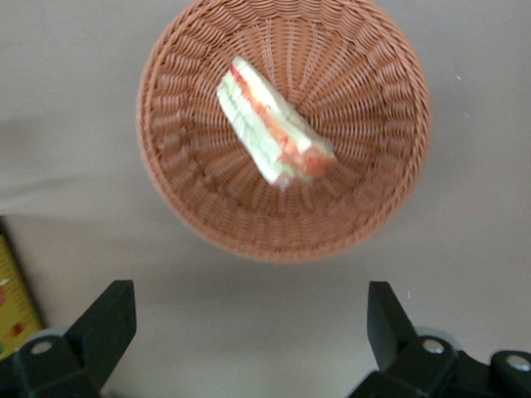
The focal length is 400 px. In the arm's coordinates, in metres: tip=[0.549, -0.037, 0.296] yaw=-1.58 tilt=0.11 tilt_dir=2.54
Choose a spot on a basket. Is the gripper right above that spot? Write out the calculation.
Basket: pixel (339, 59)
Spot straight below the gripper: (281, 168)
Gap right in the image ≈ 0.055 m
Gap up in the image ≈ 0.087 m
Image right, in the arm's axes = (cos(yaw), sin(yaw)) = (cos(-1.58), sin(-1.58)) = (-0.009, -1.000)
Image up, in the arm's axes = (-sin(yaw), cos(yaw)) = (1.000, -0.009)
Move = gap right * image right + gap up * image up = 0.055 * (-0.009, -1.000) + 0.087 * (1.000, -0.009) = (0.087, -0.056) m
Goal = tip + move = (0.549, -0.037) + (0.087, -0.056) = (0.636, -0.093) m
Distance to move = sqrt(0.087^2 + (-0.056)^2) = 0.103 m
Lined up (within 0.02 m)? 0.103 >= 0.02, so no
